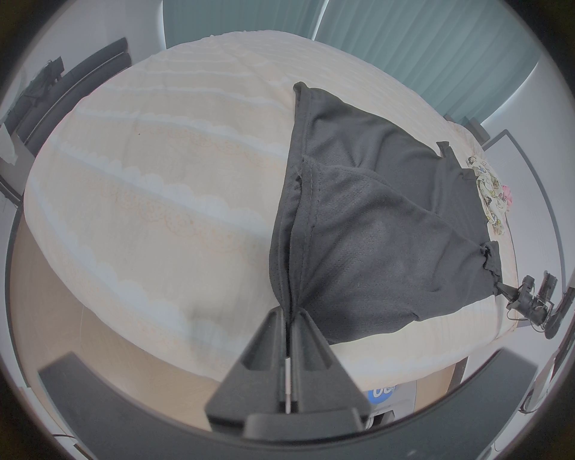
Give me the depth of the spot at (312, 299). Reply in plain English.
Measured from the camera, the spot at (312, 299) is 107 millimetres away.
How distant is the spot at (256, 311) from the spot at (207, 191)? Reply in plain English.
The spot at (207, 191) and the spot at (256, 311) are 89 millimetres apart.
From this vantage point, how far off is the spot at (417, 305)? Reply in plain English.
Measured from the camera, the spot at (417, 305) is 116 millimetres away.
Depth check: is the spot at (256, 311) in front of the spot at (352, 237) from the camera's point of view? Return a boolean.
True
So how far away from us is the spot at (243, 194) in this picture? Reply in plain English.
From where the picture was taken, the spot at (243, 194) is about 111 millimetres away.
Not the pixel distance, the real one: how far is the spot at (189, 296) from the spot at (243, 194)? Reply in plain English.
Between the spot at (189, 296) and the spot at (243, 194), the distance is 78 millimetres.
